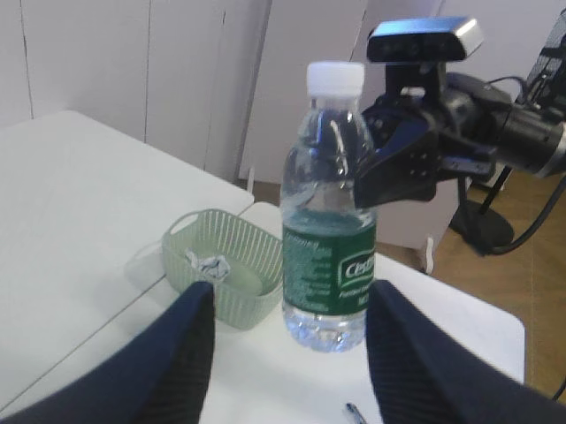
remaining gripper advance to the bottle @ <329, 234>?
approx. 150 mm
Is the bottle @ <329, 234> right of the gripper or left of it?
right
